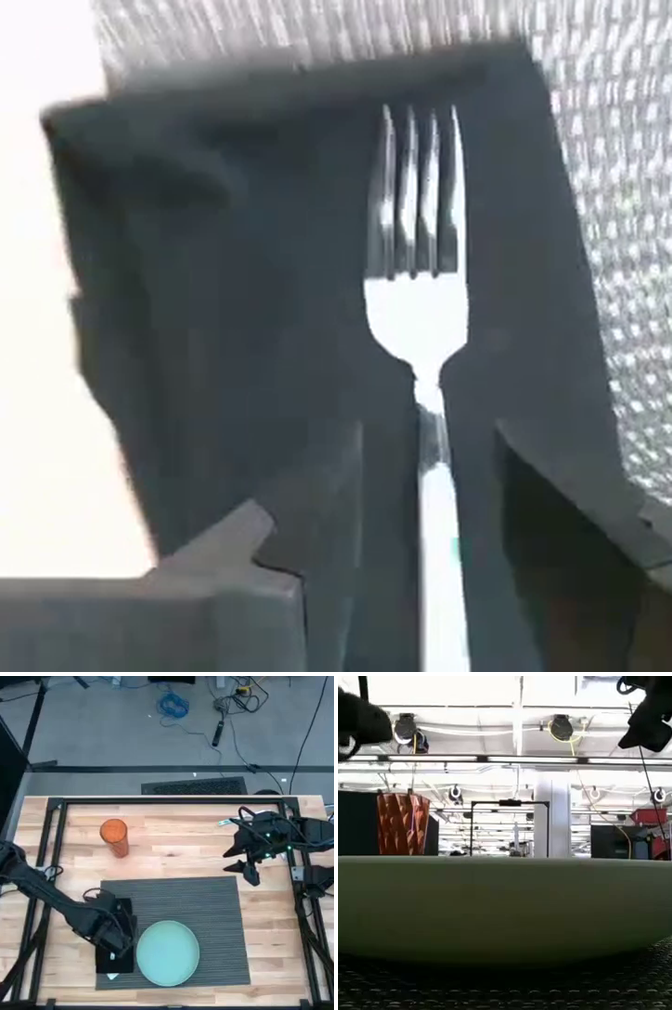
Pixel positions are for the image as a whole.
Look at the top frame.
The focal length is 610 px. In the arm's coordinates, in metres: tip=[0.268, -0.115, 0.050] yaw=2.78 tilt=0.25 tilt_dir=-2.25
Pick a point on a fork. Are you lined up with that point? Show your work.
Fork: at (420, 320)
Going straight down, the gripper lands at: (395, 391)
Error right in the image ≈ 0.007 m
Error up in the image ≈ 0.019 m
Image right, in the arm's axes = (cos(yaw), sin(yaw)) = (cos(2.78), sin(2.78)) = (-0.935, 0.354)
Image up, in the arm's axes = (-sin(yaw), cos(yaw)) = (-0.354, -0.935)
Move = error right * image right + error up * image up = 0.007 * (-0.935, 0.354) + 0.019 * (-0.354, -0.935) = (-0.013, -0.015) m
New position = tip + move = (0.268, -0.115) + (-0.013, -0.015) = (0.255, -0.130) m
Length of the move = sqrt((-0.013)^2 + (-0.015)^2) = 0.01985 m
Lined up (within 0.02 m)? 0.01985 < 0.02, so yes
